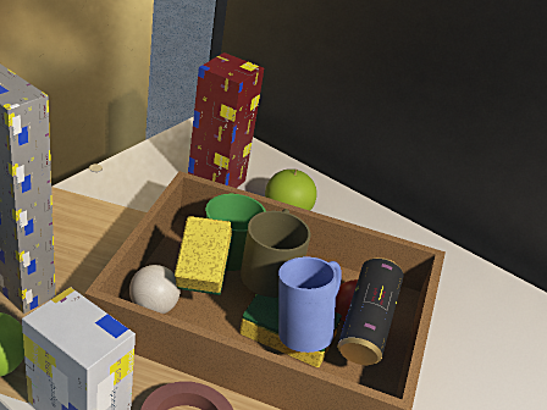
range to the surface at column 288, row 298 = 86.9 cm
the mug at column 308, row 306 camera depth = 86.5 cm
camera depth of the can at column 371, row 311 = 90.6 cm
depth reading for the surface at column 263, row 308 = 96.3 cm
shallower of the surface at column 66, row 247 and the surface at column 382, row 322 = The surface at column 382, row 322
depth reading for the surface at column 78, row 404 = 74.7 cm
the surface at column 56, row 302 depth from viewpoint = 76.8 cm
